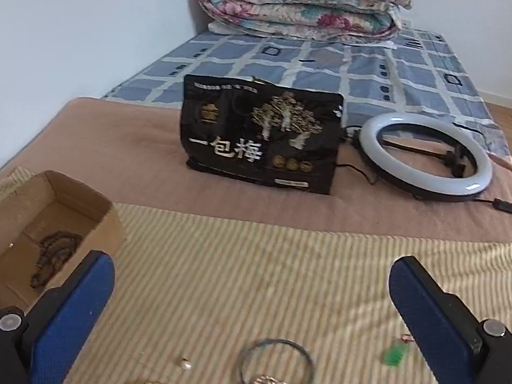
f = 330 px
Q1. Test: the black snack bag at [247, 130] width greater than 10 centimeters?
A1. yes

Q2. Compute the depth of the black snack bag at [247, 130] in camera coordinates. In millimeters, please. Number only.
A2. 477

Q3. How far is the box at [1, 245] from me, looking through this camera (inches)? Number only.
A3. 14.8

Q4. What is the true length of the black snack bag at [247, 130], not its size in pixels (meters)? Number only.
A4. 0.237

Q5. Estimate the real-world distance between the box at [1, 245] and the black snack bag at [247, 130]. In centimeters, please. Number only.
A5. 40.8

